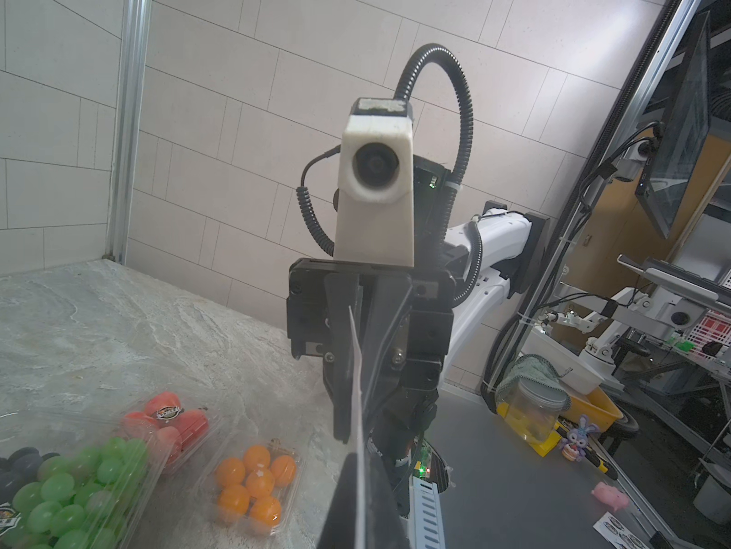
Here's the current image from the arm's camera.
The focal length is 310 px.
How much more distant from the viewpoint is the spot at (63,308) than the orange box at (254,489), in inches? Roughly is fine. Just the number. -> 8
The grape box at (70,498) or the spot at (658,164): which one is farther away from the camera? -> spot at (658,164)
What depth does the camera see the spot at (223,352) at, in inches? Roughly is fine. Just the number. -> 22
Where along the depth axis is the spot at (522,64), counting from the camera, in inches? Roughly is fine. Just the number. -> 23
